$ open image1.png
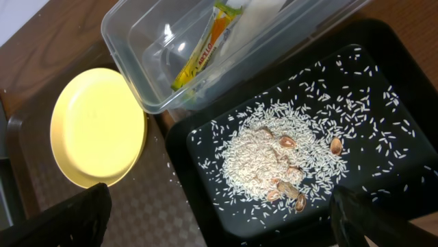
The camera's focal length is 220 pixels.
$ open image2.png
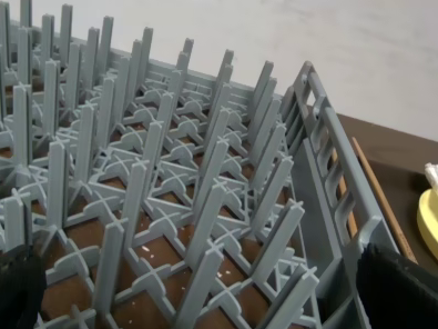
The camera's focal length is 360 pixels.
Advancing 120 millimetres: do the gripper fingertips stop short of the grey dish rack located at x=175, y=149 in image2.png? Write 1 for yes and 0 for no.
1
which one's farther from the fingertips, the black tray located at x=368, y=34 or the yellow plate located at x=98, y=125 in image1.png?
yellow plate
